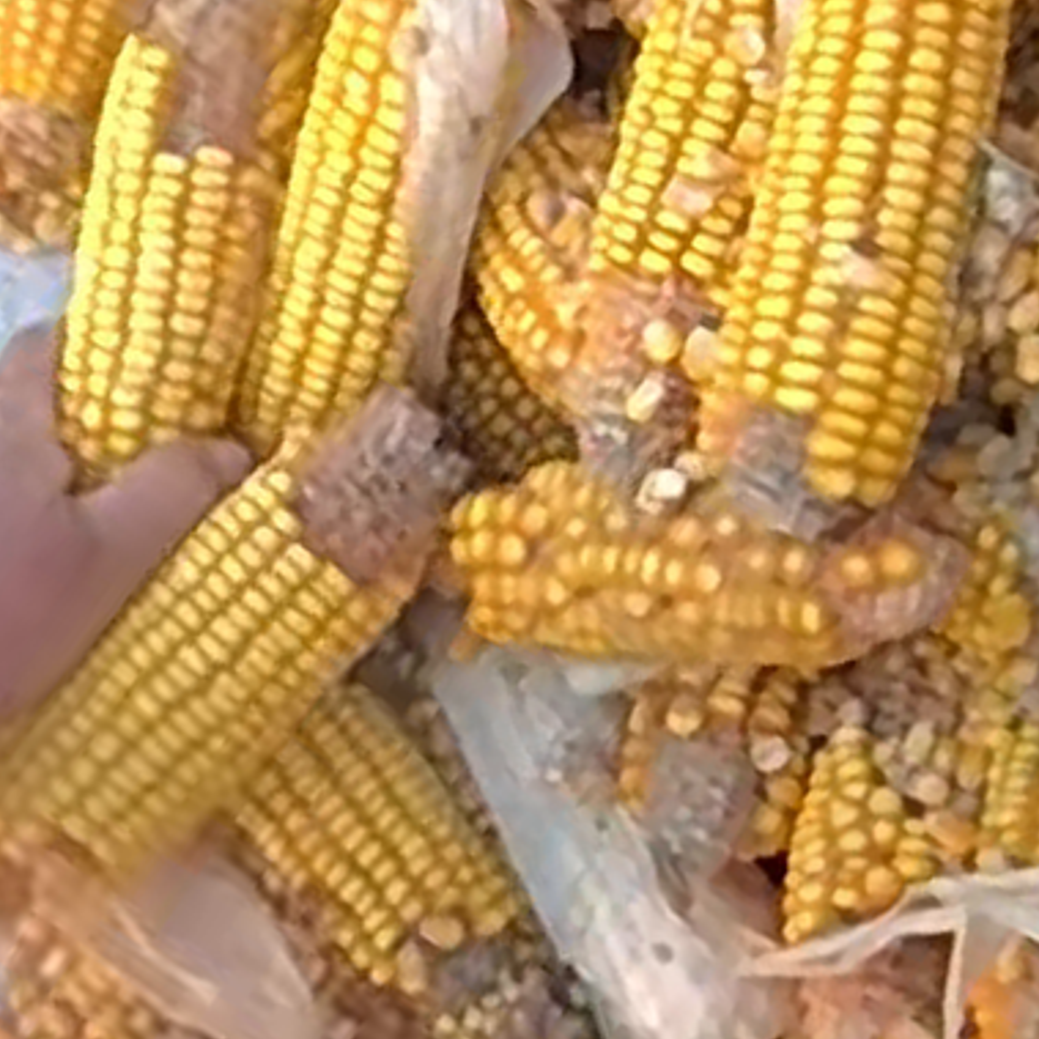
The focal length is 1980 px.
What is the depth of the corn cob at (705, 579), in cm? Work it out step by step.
Endpoints: (447, 527), (948, 608)
Real span ~ 12.3 cm
Apparent span = sqrt((948 - 447)**2 + (608 - 527)**2) = 508 px
Distance = focal length * real span / apparent span = 1980 * 12.3 / 508 = 47.9 cm
